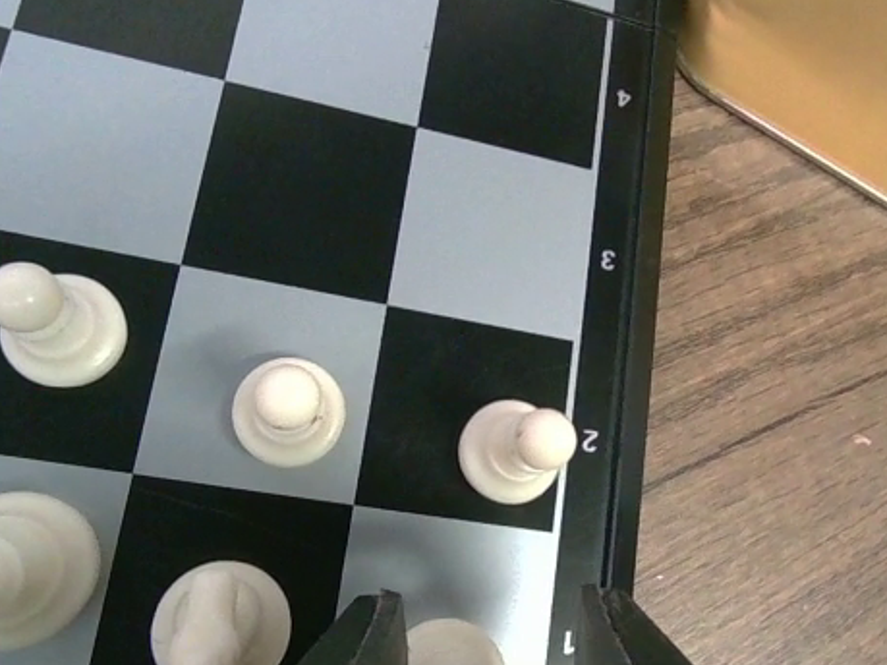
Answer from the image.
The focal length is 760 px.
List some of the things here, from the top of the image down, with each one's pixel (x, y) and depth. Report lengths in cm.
1. white chess pawn: [288, 412], 9.2 cm
2. white chess pawn: [511, 451], 11.0 cm

